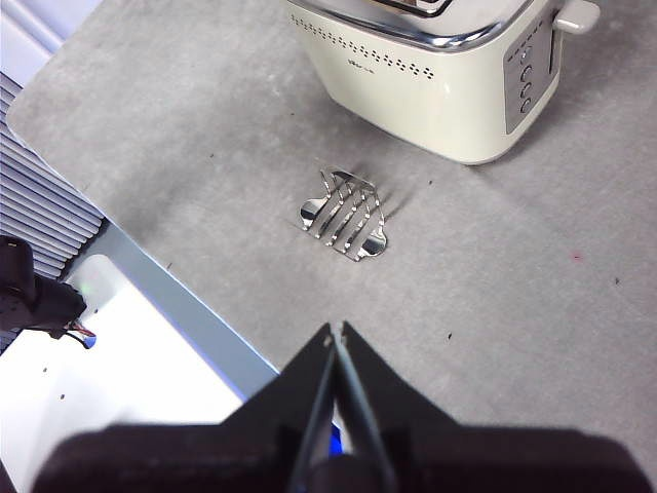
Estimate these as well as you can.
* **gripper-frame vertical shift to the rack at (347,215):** 82 mm down
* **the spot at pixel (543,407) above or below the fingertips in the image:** below
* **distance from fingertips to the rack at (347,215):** 392 mm
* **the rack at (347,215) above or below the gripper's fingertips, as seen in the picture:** above
